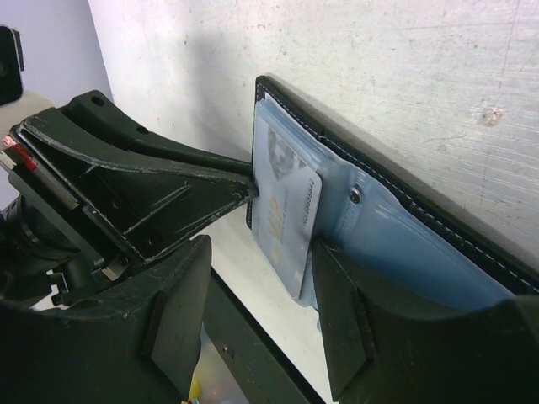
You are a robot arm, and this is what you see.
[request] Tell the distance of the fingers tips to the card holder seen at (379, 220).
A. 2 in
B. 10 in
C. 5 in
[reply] A
